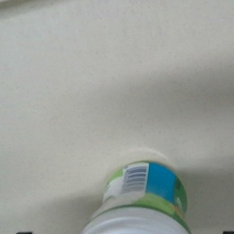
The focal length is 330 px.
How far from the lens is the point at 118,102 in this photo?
193mm

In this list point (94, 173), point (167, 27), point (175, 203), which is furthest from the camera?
point (94, 173)

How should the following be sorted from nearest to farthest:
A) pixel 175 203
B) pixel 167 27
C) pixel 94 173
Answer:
pixel 175 203, pixel 167 27, pixel 94 173

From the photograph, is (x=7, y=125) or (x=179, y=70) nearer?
(x=179, y=70)

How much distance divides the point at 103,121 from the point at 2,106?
6.1cm

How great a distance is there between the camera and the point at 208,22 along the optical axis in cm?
17.8

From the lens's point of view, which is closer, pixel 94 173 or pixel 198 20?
pixel 198 20

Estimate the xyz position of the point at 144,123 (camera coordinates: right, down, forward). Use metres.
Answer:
(0.017, 0.004, 0.194)

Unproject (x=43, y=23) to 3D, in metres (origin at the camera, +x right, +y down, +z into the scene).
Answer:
(-0.042, -0.054, 0.191)

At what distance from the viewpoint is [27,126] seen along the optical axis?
20.4cm

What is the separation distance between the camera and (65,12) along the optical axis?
0.617 ft

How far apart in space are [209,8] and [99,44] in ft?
0.21

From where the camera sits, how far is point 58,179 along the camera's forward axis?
0.21m

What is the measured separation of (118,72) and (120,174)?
2.35 inches

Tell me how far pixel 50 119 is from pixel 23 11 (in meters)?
0.06

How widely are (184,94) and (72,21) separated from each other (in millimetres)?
77

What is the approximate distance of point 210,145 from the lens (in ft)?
0.62

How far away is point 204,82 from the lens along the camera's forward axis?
0.604 ft

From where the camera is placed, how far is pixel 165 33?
0.18 m

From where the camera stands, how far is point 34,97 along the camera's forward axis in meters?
0.20

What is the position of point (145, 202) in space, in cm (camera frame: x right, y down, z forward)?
(1.2, 3.7, 14.0)

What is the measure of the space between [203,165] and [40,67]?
11.3 centimetres
